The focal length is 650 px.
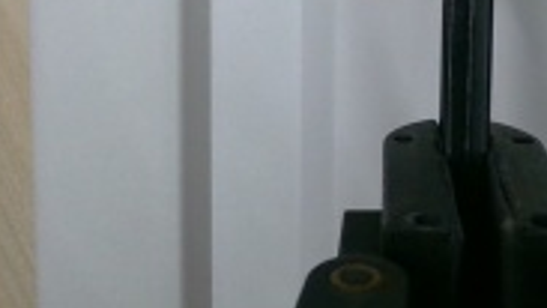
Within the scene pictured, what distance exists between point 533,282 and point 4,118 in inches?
5.77

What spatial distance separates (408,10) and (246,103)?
47mm

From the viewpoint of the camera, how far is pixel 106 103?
17.5cm

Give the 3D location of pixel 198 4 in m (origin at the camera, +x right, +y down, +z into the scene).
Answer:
(-0.018, -0.038, 0.167)

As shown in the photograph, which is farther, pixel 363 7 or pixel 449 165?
pixel 363 7

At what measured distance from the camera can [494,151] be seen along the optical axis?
0.318 feet

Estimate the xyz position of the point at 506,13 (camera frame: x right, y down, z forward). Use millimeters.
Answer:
(58, -35, 155)

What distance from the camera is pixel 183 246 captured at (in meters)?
0.177

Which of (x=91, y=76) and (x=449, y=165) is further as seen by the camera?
(x=91, y=76)

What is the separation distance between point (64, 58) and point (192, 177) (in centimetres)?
4.4

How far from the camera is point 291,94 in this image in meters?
0.167

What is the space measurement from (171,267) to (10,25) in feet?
0.241

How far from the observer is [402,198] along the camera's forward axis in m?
0.084

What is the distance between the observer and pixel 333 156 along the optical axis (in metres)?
0.167

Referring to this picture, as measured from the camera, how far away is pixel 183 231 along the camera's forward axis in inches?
6.96

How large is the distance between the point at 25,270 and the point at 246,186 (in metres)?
0.062

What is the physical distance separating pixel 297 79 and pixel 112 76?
0.047m

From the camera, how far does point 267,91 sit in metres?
0.168

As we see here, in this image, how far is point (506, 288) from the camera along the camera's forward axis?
0.246 ft

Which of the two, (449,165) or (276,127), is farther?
(276,127)

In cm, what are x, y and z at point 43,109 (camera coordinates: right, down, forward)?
(-5.7, -1.2, 17.8)
